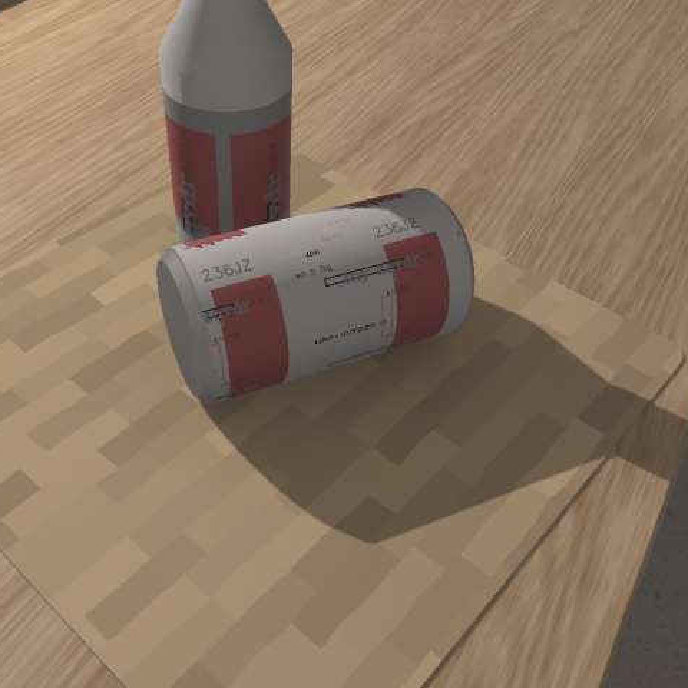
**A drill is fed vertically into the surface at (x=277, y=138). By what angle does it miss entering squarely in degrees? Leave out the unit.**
90

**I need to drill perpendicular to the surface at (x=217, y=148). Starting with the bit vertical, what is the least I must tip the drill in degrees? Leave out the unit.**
90

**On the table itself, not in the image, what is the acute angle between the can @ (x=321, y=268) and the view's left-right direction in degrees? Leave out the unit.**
26

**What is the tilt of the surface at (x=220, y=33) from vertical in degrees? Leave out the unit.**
30

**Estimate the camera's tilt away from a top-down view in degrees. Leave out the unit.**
46

